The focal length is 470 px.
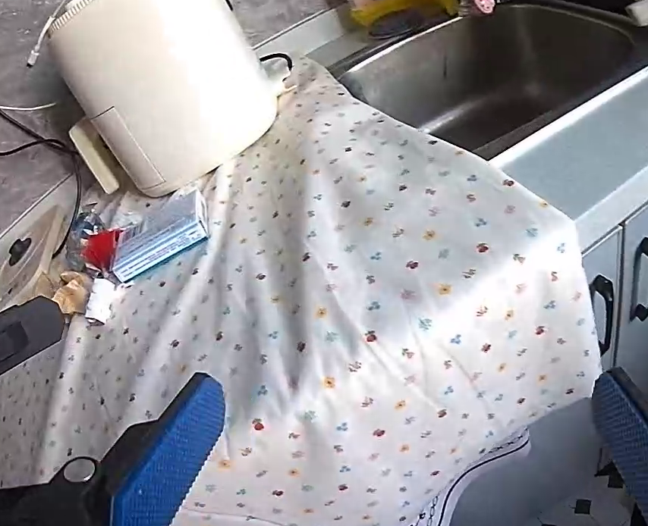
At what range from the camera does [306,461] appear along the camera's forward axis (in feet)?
0.941

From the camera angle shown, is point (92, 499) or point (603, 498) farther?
point (603, 498)

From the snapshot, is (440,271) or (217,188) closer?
(440,271)

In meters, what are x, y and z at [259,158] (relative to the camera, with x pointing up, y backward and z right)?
(0.114, -0.502, -0.072)

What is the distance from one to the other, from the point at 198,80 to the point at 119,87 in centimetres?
8.7

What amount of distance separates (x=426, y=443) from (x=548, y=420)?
24.8cm

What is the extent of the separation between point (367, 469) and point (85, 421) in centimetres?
23.9

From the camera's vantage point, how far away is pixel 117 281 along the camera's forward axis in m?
0.460

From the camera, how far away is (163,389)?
0.327 m

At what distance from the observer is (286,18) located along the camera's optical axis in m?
0.676

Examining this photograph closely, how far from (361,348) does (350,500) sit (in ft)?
0.437

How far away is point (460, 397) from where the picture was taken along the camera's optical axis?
297 mm

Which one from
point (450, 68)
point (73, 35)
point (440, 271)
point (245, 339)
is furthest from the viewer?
point (450, 68)

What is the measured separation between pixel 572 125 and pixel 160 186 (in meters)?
0.443

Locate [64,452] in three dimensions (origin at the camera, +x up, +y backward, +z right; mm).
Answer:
(-160, -330, -227)

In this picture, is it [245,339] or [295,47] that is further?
[295,47]

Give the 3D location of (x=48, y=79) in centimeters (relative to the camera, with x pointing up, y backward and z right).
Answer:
(27.5, -60.6, -45.0)

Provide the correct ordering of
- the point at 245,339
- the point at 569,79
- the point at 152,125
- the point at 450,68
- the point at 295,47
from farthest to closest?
the point at 295,47 > the point at 450,68 > the point at 569,79 > the point at 152,125 > the point at 245,339

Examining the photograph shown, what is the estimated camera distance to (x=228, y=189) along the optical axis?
0.483m

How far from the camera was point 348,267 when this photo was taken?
1.042ft

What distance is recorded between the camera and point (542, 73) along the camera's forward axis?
55.6 centimetres

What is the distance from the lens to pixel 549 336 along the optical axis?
0.297m

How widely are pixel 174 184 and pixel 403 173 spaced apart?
0.292m
